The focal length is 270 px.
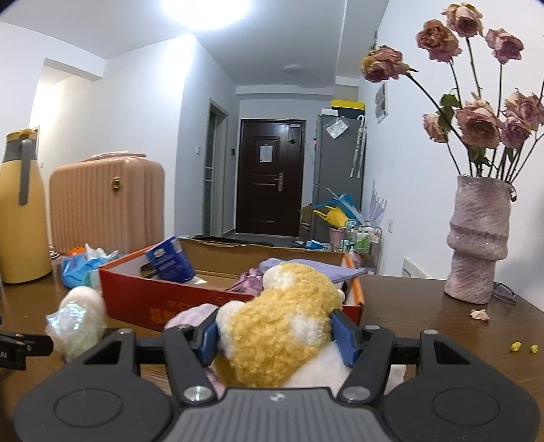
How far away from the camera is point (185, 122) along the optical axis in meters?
2.78

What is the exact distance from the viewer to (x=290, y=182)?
4.71 m

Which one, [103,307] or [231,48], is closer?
[103,307]

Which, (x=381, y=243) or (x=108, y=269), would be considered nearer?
(x=108, y=269)

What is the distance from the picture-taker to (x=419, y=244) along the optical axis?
1.20 m

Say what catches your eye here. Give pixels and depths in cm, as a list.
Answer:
- box [133,297]: 29.0 cm

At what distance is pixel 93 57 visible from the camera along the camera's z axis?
2.47m

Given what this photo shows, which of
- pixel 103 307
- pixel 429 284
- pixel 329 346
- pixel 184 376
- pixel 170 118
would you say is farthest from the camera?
pixel 170 118

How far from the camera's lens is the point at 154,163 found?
56.9 centimetres

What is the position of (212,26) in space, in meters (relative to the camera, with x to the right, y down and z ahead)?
(-0.664, -2.190, 2.378)

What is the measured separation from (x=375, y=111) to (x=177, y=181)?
2.14m

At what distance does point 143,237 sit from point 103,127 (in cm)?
314.5

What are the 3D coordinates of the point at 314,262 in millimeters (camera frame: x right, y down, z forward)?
(57, 55, 358)

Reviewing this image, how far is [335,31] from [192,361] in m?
3.21

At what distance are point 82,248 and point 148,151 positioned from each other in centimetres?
257.9

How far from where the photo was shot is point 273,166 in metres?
4.72

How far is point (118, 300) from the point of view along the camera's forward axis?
29.7cm

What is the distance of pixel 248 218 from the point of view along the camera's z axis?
16.051 feet
